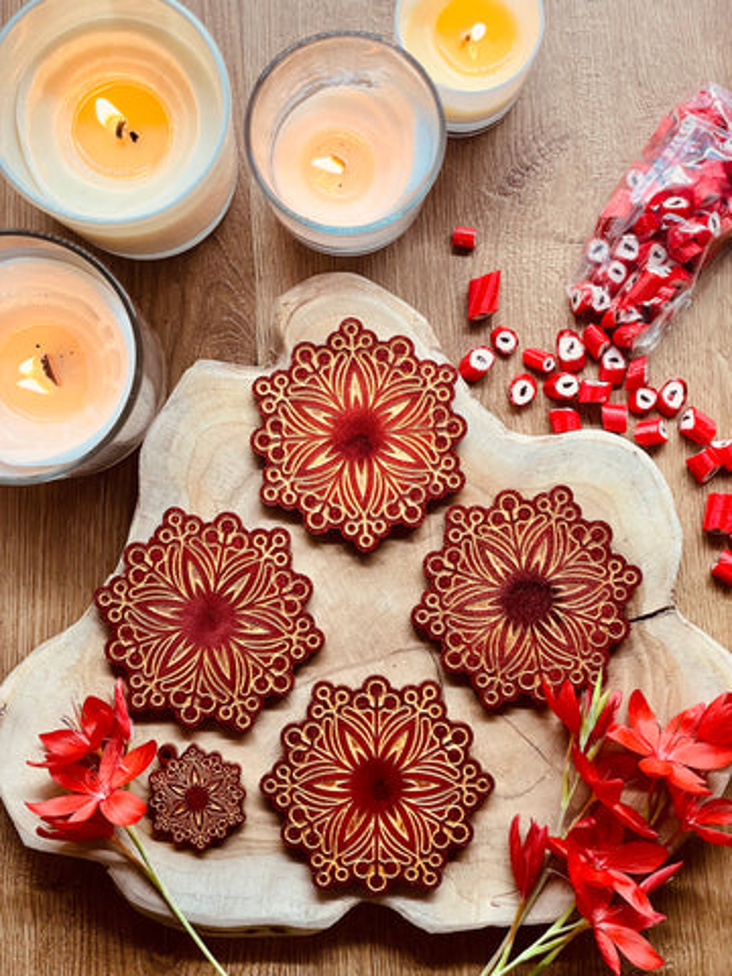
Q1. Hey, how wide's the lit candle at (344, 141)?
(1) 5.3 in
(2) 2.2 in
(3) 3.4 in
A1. (3) 3.4 in

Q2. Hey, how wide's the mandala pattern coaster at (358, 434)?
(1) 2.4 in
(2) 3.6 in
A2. (2) 3.6 in

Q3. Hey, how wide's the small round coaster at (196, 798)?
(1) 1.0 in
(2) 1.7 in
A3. (2) 1.7 in

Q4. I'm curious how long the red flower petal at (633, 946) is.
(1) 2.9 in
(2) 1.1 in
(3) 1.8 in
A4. (2) 1.1 in

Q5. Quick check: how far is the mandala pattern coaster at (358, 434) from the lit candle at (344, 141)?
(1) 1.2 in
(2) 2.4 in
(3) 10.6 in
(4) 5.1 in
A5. (4) 5.1 in

